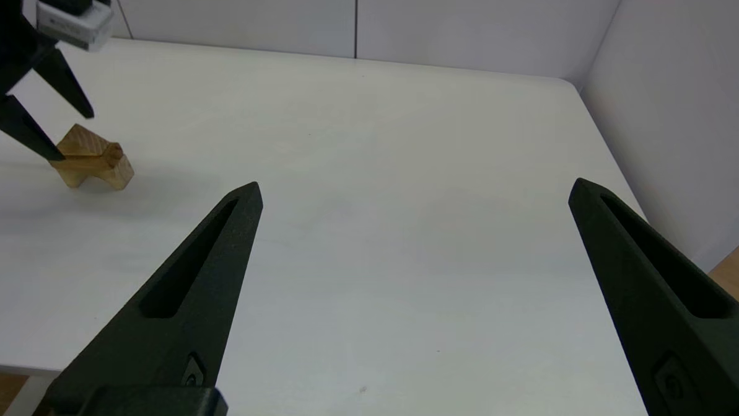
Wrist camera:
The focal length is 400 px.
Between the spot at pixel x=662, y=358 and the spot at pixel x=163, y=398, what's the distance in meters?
The distance is about 0.088 metres.
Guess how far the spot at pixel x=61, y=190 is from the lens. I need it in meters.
The depth is 0.398 metres.
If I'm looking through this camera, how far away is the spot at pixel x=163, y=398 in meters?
Somewhere near 0.059 metres.
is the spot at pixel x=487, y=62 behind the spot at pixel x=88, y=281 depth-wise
yes
